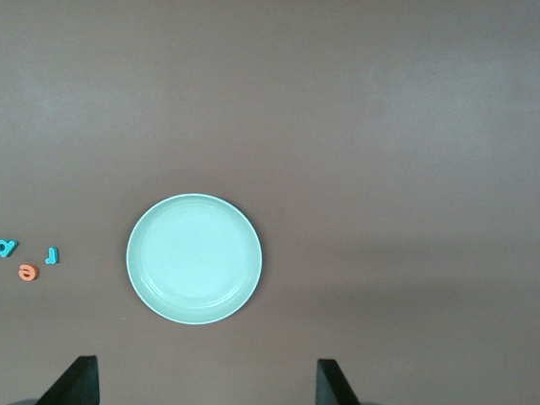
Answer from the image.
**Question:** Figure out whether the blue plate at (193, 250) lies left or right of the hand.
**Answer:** left

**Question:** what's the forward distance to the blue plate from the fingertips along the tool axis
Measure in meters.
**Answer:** 0.403

